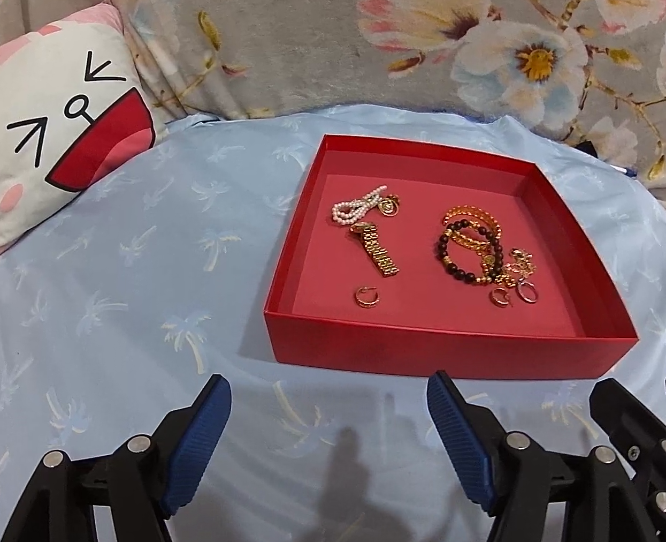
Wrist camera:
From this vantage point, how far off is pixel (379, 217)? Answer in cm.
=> 29.9 cm.
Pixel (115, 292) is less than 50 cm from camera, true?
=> Yes.
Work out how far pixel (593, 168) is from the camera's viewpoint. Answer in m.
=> 0.362 m.
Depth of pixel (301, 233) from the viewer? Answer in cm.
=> 24.2 cm.
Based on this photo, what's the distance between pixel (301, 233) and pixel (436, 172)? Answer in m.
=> 0.185 m.
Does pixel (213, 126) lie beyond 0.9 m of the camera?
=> No.
